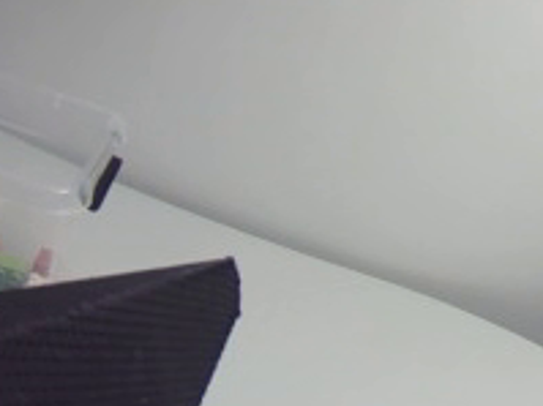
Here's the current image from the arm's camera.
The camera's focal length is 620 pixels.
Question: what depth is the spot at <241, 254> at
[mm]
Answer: approx. 775mm

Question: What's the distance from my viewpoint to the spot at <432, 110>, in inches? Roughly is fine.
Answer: approx. 30in

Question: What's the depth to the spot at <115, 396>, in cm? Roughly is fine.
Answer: approx. 7cm

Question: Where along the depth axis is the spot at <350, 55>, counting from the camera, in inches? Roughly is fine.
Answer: approx. 30in

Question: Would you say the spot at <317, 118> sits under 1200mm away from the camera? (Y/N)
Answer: Y

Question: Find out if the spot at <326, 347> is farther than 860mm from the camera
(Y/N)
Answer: N

